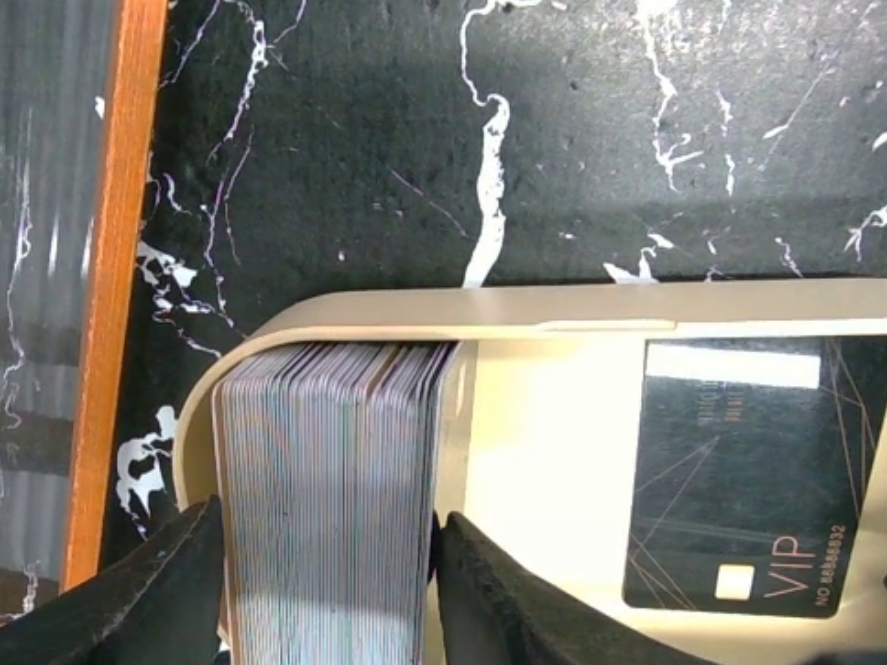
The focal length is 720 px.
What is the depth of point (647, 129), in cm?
15.8
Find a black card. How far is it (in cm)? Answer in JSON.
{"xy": [761, 429], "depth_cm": 17.5}
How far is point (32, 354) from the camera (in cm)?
21.5
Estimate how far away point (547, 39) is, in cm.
15.5
